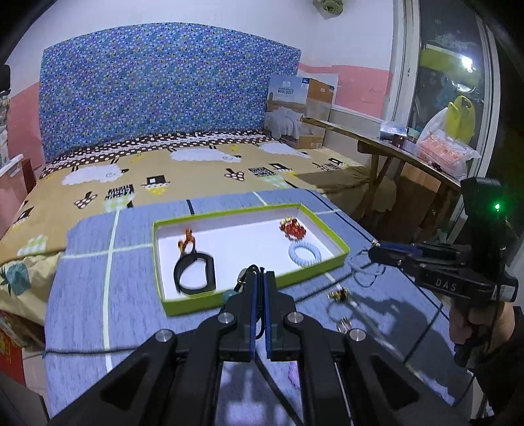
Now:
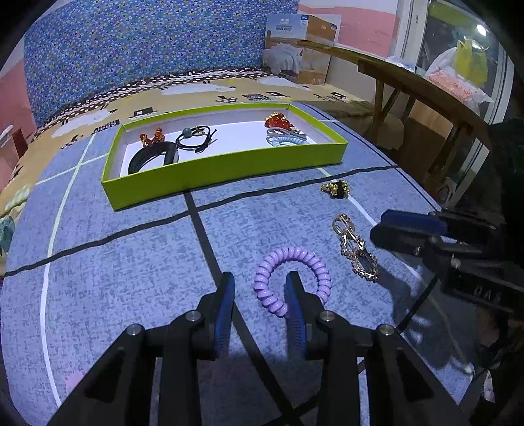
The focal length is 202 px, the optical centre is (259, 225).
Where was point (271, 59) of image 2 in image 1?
[272, 122]
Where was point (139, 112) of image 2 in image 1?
[152, 180]
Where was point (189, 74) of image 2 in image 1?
[195, 135]
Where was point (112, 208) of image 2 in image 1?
[165, 313]
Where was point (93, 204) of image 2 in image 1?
[143, 305]
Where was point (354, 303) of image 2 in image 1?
hidden
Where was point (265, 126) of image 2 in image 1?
[281, 230]
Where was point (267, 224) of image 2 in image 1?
hidden
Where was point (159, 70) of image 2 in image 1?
[167, 128]
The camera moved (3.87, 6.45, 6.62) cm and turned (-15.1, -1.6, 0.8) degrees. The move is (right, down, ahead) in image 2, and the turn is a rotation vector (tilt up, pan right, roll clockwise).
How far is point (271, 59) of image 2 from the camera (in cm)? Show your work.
In image 1: (272, 122)
Lens distortion: too large to triangulate
Depth ≈ 106.5 cm
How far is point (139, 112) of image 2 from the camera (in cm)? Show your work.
In image 1: (152, 180)
Lens distortion: too large to triangulate
Depth ≈ 51.3 cm
